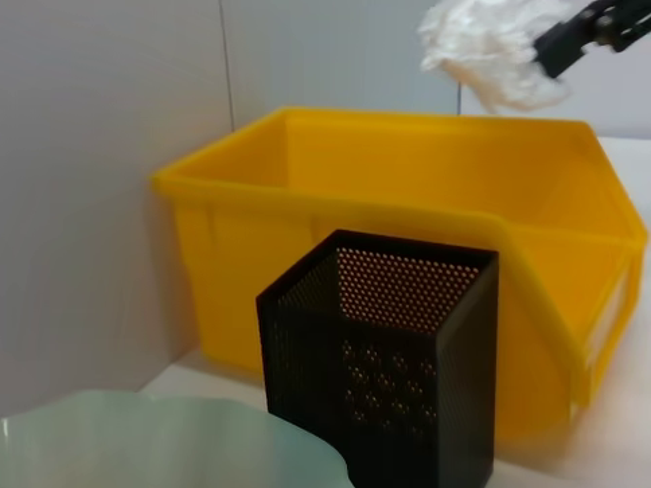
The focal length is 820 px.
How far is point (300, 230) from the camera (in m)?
0.39
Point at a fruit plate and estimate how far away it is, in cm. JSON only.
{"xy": [128, 457], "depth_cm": 34.5}
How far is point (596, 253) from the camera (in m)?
0.44
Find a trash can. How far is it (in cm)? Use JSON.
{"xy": [384, 188], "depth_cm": 49.7}
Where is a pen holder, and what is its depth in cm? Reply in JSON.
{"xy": [384, 418], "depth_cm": 30.0}
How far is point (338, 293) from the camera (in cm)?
37.0
